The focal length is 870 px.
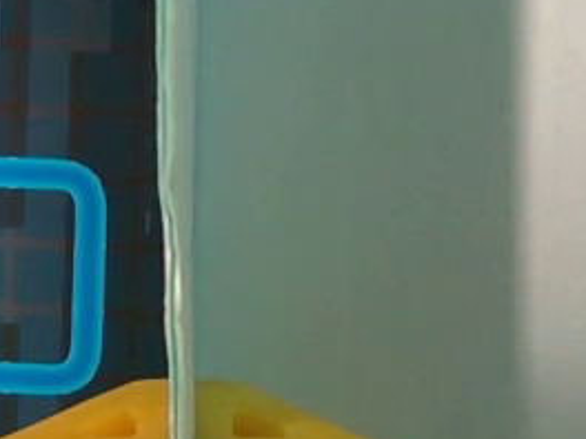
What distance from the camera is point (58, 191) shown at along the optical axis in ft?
1.565

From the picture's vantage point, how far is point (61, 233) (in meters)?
0.480

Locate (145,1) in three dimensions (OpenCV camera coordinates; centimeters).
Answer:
(-8.2, -12.2, 46.8)

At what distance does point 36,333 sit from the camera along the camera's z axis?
1.590ft

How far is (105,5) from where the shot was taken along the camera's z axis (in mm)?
468

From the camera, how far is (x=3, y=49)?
0.465m

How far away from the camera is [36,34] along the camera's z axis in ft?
1.529

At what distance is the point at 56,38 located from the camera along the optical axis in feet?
1.534

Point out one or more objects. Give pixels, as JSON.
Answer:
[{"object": "thin upright panel", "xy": [465, 27]}]

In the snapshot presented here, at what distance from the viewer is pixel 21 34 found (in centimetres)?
46.5
